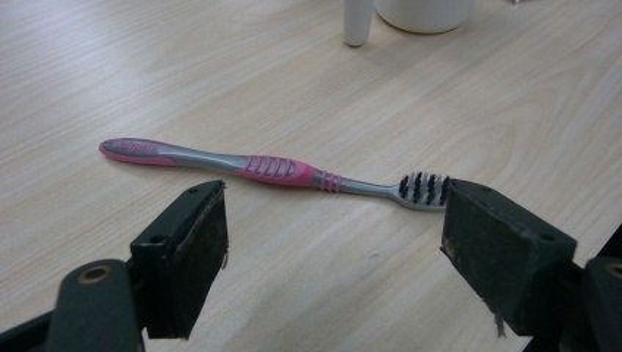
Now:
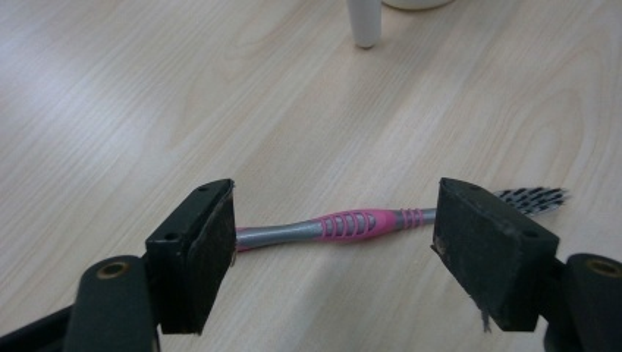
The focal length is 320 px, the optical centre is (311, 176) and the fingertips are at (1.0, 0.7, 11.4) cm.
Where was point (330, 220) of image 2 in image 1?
[256, 159]
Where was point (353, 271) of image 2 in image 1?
[261, 212]
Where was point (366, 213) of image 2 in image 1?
[290, 161]
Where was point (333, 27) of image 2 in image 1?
[332, 23]
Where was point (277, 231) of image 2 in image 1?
[206, 156]
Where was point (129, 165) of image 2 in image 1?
[102, 75]
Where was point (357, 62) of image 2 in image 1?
[340, 54]
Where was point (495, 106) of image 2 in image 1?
[442, 120]
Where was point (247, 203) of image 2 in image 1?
[192, 132]
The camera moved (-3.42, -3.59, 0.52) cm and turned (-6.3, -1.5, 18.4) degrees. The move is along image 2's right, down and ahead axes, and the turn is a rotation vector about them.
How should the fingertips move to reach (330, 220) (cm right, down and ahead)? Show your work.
Same point in image 1: (256, 159)
Lens distortion: small
Without the rotation = (256, 159) rotated by (6.3, 1.5, -18.4) degrees = (256, 141)
Disparity in y = 141 − 220 = -79 px
Pixels from centre = 141 − 176 = -35 px
Depth = (focal length × move down − pixels from centre × move ahead) / disparity = (320 × (-3.59) − (-35) × 0.52) / (-79) = (-1148.8 − (-18.2)) / (-79) = -1130.6 / (-79) = 14.3 cm
Right of the camera = (x − centre x) × depth / focal length = (330 − 311) × 14.3 / 320 = 0.8 cm
Down from the camera = (y − centre y) × depth / focal length = (220 − 176) × 14.3 / 320 = 2.0 cm
From the fingertips = (right, down, depth) − fingertips = (0.8, 2.0, 14.3) − (1.0, 0.7, 11.4) = (-0.2, 1.3, 2.9) cm
Between the fingers? no
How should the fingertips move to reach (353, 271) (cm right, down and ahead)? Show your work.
Same point in image 1: (261, 212)
Lens distortion: small
Without the rotation = (261, 212) rotated by (6.3, 1.5, -18.4) degrees = (278, 190)
Disparity in y = 190 − 271 = -81 px
Pixels from centre = 190 − 176 = 14 px
Depth = (focal length × move down − pixels from centre × move ahead) / disparity = (320 × (-3.59) − 14 × 0.52) / (-81) = (-1148.8 − 7.28) / (-81) = -1156.08 / (-81) = 14.3 cm
Right of the camera = (x − centre x) × depth / focal length = (353 − 311) × 14.3 / 320 = 1.9 cm
Down from the camera = (y − centre y) × depth / focal length = (271 − 176) × 14.3 / 320 = 4.2 cm
From the fingertips = (right, down, depth) − fingertips = (1.9, 4.2, 14.3) − (1.0, 0.7, 11.4) = (0.9, 3.5, 2.9) cm
Between the fingers? no
